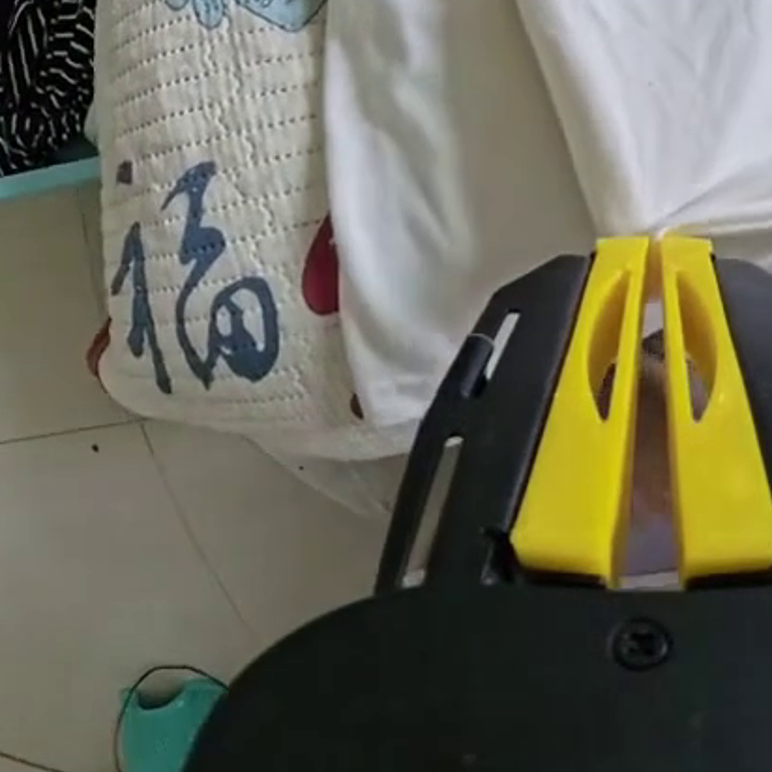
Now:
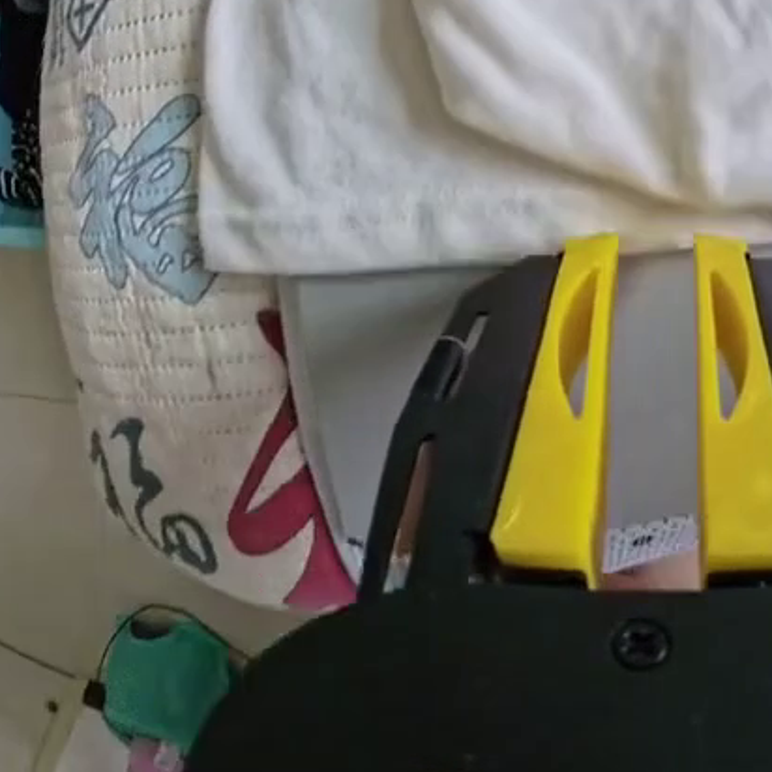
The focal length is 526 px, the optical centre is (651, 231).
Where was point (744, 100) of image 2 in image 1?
out of view
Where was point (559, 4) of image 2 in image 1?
out of view
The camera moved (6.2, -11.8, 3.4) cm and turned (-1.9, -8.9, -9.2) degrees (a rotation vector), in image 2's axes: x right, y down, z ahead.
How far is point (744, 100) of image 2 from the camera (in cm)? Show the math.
Match in image 1: out of view, so can't triangulate
Depth by eye ~ 16.0 cm
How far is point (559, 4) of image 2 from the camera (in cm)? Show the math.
Match in image 1: out of view, so can't triangulate
Depth by eye ~ 14.0 cm
